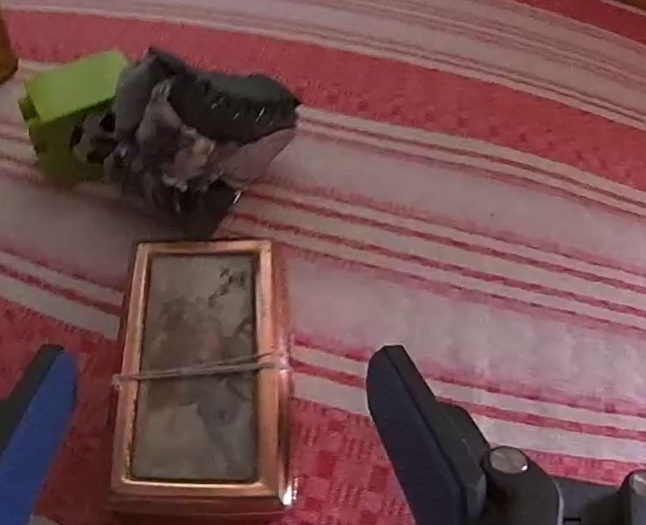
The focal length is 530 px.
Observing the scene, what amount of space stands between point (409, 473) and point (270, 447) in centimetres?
3.2

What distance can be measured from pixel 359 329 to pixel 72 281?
0.09m

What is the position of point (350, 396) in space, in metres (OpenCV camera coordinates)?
(0.008, 0.035, 0.136)

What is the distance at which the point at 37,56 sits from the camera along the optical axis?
217mm

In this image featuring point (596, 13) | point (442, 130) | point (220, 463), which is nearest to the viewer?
point (220, 463)

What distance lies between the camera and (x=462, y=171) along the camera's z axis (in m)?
0.19

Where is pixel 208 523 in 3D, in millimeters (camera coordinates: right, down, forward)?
(-24, 62, 111)

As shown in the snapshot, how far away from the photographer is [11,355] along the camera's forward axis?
12.7 centimetres

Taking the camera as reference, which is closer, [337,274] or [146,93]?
[146,93]

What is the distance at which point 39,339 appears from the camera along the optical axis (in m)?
0.13

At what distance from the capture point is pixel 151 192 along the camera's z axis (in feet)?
0.45

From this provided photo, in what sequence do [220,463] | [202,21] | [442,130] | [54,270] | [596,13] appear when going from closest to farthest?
[220,463] < [54,270] < [442,130] < [202,21] < [596,13]

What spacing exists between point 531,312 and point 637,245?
6.7 cm

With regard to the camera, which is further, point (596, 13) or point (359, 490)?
point (596, 13)

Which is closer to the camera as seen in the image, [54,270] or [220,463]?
[220,463]

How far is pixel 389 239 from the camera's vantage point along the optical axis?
0.17m

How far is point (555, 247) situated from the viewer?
17.5 cm

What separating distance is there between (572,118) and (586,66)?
65 millimetres

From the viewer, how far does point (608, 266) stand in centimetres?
17.3

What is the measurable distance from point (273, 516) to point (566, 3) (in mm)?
366

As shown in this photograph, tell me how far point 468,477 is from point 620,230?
0.496 feet

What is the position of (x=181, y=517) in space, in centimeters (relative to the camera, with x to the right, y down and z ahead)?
(-3.1, 6.1, 11.1)

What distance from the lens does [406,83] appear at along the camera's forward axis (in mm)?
225
